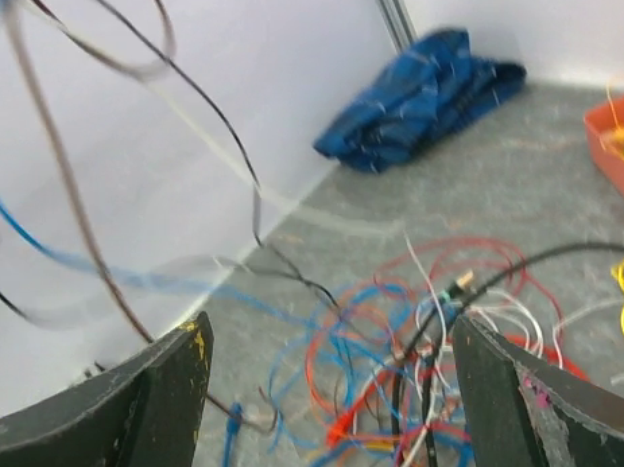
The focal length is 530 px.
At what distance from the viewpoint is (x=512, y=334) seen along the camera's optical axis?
1.598 feet

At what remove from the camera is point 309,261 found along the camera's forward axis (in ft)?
2.324

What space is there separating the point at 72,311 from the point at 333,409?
419 millimetres

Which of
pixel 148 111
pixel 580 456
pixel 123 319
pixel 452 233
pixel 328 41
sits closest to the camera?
pixel 580 456

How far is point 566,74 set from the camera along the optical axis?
713 mm

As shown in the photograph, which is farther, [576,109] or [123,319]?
[123,319]

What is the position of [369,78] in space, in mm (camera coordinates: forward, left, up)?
(907, -100, 264)

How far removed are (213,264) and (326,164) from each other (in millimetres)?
245

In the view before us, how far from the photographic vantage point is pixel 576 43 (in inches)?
26.70

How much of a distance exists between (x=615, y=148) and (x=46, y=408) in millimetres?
549

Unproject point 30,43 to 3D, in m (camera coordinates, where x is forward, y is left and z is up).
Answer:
(0.628, 0.323, 0.218)

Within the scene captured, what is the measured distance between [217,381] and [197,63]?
0.427m

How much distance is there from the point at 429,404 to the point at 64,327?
0.526 meters

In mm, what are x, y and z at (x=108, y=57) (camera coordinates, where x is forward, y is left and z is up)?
(677, 253, 219)

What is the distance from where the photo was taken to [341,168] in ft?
2.695

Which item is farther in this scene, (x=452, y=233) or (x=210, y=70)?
(x=210, y=70)

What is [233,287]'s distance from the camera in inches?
29.59

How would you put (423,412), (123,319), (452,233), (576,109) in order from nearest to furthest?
1. (423,412)
2. (452,233)
3. (576,109)
4. (123,319)

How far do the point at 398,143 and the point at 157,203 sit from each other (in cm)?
35.0

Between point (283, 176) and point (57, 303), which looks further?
point (283, 176)

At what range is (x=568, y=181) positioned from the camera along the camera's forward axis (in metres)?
0.584

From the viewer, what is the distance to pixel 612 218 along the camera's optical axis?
52.1cm

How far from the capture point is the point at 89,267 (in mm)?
738
